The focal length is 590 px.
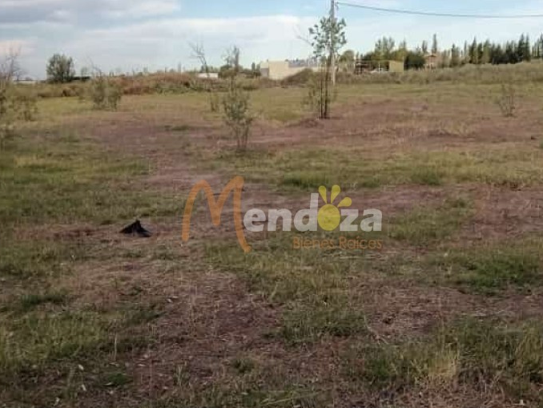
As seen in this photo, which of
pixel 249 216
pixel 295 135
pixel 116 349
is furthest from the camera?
pixel 295 135

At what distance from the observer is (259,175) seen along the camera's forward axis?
313 inches

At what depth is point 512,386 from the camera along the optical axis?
240cm

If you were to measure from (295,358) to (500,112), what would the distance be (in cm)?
1419

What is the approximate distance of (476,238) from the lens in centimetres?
464

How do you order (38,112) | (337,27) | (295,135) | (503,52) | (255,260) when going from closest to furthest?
(255,260) < (295,135) < (337,27) < (38,112) < (503,52)

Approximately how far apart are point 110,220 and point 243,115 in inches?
207

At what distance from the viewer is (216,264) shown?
13.7 feet

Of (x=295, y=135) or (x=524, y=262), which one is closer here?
(x=524, y=262)

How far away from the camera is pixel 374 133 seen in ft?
39.7

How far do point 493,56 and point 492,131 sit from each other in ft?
141

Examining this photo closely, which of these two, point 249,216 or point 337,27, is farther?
point 337,27

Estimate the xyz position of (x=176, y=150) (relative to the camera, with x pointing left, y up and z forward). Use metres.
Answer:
(1.75, 0.99, 10.88)

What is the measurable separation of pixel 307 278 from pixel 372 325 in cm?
75

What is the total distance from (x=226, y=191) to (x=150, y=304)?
359cm

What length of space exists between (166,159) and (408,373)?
7790 millimetres

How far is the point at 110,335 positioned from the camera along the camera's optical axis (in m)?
3.00

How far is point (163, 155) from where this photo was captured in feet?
33.4

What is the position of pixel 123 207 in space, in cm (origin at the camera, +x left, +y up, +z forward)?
(154, -3, 613)

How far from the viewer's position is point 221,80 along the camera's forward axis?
11250 mm

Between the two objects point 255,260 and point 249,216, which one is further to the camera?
point 249,216

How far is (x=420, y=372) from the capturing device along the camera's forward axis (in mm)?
2498

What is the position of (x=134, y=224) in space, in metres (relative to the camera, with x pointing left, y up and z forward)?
(1.19, -0.18, 5.12)
